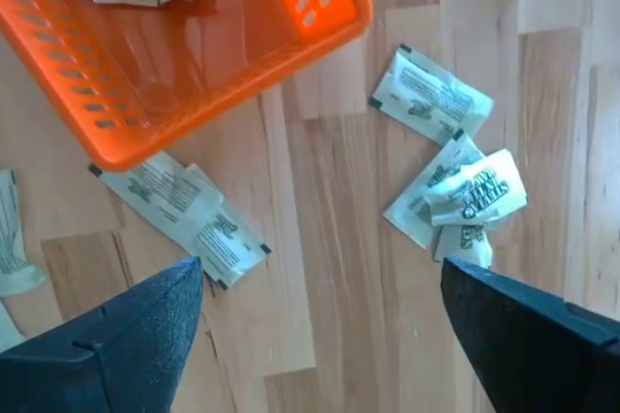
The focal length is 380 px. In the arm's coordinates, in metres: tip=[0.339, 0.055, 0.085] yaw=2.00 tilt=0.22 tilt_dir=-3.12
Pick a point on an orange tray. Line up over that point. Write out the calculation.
Orange tray: pixel (141, 69)
Spot straight below the gripper: (296, 214)
Gap right in the picture: about -0.075 m
Gap up in the picture: about 0.073 m
Picture right, in the arm's axes = (cos(yaw), sin(yaw)) = (cos(2.00), sin(2.00)) = (-0.416, 0.909)
Picture up, in the arm's axes = (-sin(yaw), cos(yaw)) = (-0.909, -0.416)
Move = gap right * picture right + gap up * picture up = -0.075 * (-0.416, 0.909) + 0.073 * (-0.909, -0.416) = (-0.035, -0.099) m
New position = tip + move = (0.339, 0.055) + (-0.035, -0.099) = (0.304, -0.044) m
Length of the move = sqrt((-0.035)^2 + (-0.099)^2) = 0.105 m
Already lined up (within 0.02 m)? 0.105 >= 0.02, so no
